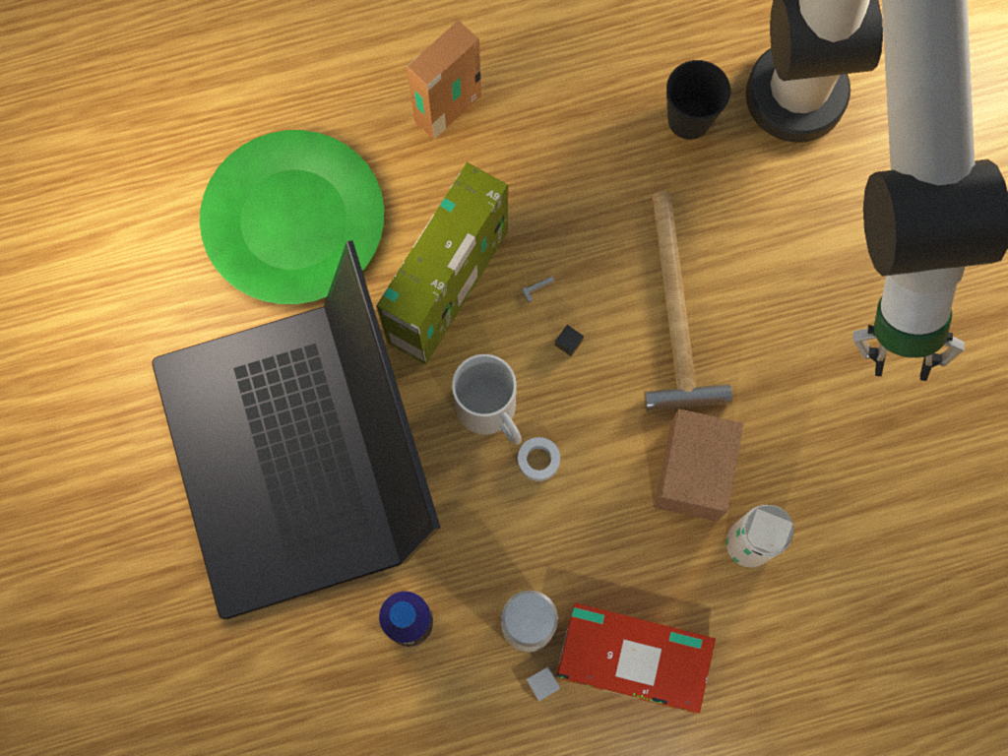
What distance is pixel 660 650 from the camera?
171.1 centimetres

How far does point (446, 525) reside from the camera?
5.937 feet

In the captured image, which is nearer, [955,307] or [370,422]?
[370,422]

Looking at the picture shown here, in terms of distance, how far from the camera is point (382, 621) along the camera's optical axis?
5.541 ft

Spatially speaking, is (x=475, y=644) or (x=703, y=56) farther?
(x=703, y=56)

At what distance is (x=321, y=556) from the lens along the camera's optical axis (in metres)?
1.788

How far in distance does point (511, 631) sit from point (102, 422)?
60.8cm

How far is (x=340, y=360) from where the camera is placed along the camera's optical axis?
1.847m

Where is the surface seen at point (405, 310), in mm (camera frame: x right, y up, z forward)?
(-118, 81, 1696)

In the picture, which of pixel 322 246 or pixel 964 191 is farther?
pixel 322 246

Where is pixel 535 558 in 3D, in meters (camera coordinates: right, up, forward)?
(0.041, -0.229, 1.800)

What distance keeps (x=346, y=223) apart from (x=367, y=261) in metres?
0.067

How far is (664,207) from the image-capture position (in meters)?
1.885

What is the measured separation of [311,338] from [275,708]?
0.472 m

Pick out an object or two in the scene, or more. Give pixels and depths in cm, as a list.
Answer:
- box (445, 79): 180.0 cm

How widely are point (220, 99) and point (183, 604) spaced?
2.251 ft

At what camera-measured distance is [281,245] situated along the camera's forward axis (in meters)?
1.894

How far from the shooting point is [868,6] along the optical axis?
5.652ft
